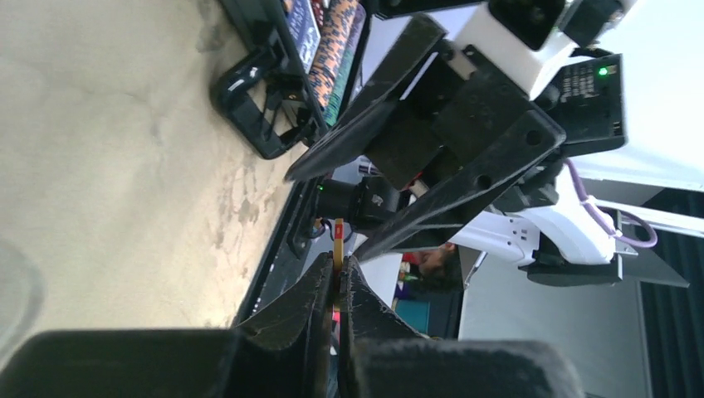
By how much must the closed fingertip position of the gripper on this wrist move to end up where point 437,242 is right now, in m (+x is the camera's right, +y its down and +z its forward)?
(0.060, 0.002, 0.085)

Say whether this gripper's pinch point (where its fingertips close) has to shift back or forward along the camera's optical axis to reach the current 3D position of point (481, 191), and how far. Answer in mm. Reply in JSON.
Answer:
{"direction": "forward", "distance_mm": 44}

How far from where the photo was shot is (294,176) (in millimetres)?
194

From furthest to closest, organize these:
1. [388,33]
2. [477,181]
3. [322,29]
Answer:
[388,33] → [322,29] → [477,181]

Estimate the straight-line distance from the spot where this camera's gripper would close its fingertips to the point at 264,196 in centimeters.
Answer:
27.1

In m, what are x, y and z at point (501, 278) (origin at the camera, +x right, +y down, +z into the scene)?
(1.249, 0.662, 3.096)

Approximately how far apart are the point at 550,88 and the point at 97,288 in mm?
309

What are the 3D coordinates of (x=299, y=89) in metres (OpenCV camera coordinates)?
(-0.051, -0.098, 0.311)

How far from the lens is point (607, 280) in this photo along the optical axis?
1.467 feet

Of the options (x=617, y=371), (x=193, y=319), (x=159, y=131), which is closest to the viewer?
(x=159, y=131)

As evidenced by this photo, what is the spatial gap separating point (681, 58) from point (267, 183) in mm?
689

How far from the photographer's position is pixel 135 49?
0.630ft

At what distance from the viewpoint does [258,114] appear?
0.980ft

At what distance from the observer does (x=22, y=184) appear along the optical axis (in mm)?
150

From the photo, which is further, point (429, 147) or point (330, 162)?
point (429, 147)

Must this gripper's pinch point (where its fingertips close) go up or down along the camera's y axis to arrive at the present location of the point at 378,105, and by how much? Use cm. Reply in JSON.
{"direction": "up", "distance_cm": 7.9}

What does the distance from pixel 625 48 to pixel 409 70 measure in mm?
588

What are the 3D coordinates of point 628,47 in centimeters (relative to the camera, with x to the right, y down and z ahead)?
(44.2, -25.3, 57.6)

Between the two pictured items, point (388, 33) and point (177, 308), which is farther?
point (388, 33)

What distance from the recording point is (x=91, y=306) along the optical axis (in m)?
0.198

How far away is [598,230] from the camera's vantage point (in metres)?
0.423

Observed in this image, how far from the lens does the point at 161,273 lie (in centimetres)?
25.2

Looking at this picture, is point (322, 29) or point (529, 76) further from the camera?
point (322, 29)

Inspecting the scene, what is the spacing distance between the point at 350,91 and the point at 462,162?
306 mm

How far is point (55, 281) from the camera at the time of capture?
174 millimetres

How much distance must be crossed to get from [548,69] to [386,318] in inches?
7.26

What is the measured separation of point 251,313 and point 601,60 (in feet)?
1.379
